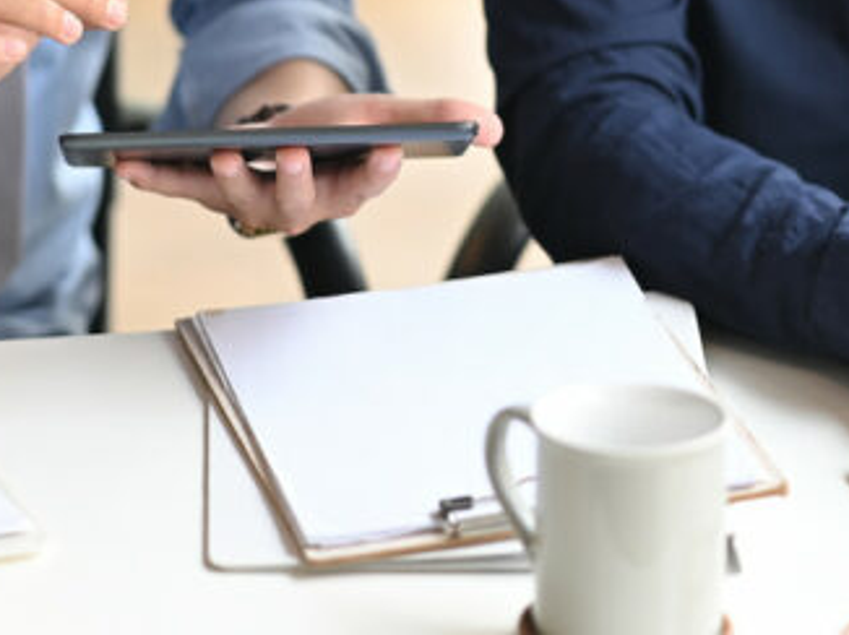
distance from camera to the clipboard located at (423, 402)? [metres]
1.77

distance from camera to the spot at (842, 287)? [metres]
1.86

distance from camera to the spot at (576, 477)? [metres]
1.51

